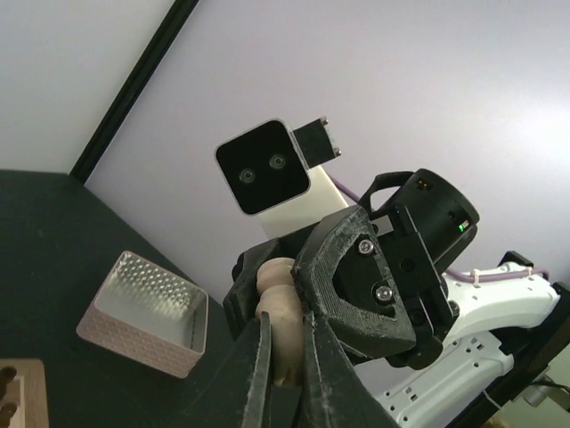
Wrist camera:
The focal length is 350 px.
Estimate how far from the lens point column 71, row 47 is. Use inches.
25.3 inches
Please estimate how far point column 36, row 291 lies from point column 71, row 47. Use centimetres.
45.2 centimetres
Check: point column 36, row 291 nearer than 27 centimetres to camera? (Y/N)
N
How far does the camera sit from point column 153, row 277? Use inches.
24.6 inches
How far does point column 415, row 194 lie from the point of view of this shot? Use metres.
0.241 metres
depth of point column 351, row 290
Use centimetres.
14.9 centimetres
